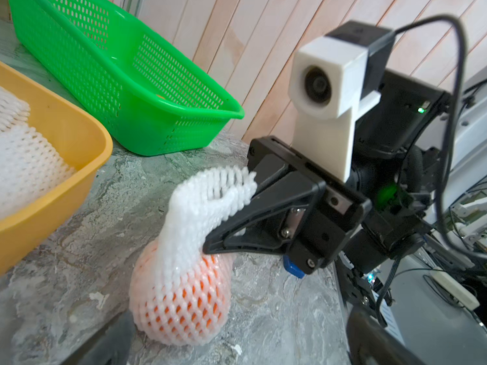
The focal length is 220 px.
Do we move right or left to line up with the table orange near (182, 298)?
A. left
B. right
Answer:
A. left
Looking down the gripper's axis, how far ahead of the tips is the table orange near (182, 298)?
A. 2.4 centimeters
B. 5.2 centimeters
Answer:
A. 2.4 centimeters
